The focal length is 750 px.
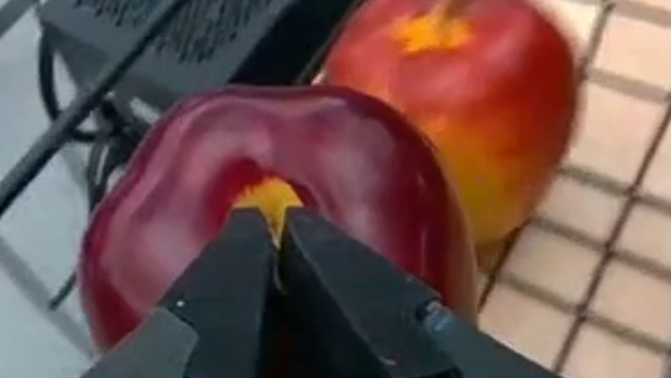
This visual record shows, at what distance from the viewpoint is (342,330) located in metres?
0.079

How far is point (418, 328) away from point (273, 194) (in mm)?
49

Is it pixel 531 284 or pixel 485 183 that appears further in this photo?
pixel 531 284

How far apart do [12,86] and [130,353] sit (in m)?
1.546

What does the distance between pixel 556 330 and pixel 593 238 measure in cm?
3.6

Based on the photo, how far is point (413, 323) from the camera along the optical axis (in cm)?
7.4

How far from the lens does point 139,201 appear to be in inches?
4.76

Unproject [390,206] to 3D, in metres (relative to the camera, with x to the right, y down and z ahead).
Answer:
(0.008, 0.002, 0.117)

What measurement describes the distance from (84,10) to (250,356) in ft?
2.219

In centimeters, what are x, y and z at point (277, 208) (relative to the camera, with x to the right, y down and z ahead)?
(-0.9, 0.3, 11.6)

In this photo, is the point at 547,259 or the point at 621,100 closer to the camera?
the point at 547,259

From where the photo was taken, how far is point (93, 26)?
662mm

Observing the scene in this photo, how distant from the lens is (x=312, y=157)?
120 mm

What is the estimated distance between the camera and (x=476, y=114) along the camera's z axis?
20.4cm

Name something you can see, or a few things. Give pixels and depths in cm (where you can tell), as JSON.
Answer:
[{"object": "yellowish stem hollow", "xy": [266, 199]}, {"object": "red apple", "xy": [476, 84], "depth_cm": 20.2}]

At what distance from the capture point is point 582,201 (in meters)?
0.270

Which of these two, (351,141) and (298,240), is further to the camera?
(351,141)

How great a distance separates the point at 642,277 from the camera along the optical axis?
25.4 cm
